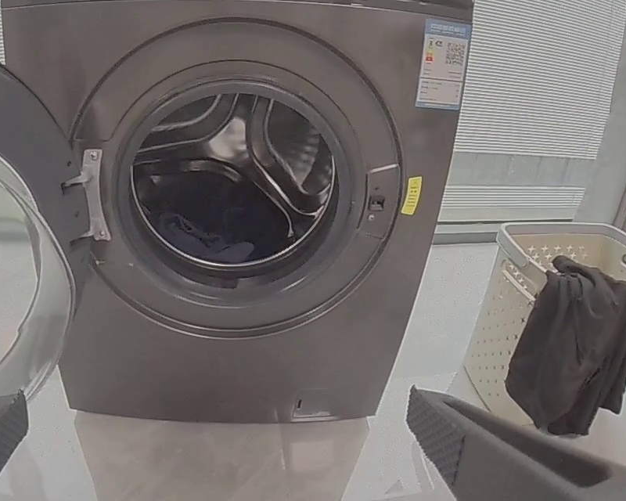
Okay, the spot at (509, 197) versus the spot at (530, 361): which one's closer to the camera? Answer: The spot at (509, 197) and the spot at (530, 361) differ in depth, and the closer of them is the spot at (530, 361).
Which of the spot at (530, 69) or the spot at (235, 130) is the shorter distance from the camera? Answer: Comparing the spot at (530, 69) and the spot at (235, 130), the smaller distance from the camera belongs to the spot at (235, 130).
From the spot at (530, 361), how far is the machine at pixel (242, 157) (cm)? Answer: The spot at (530, 361) and the machine at pixel (242, 157) are 65.2 centimetres apart.
At what distance from the camera does the machine at pixel (242, 157) appear (cm)? Answer: The machine at pixel (242, 157) sits 78.1 centimetres from the camera.
Distance of the spot at (98, 321) from the lens (cm)? Answer: In camera coordinates, the spot at (98, 321) has a depth of 56.9 centimetres.
Guess how far the spot at (258, 210) is from the lens. [cm] Answer: Seen from the camera, the spot at (258, 210) lies at a depth of 83.1 centimetres.
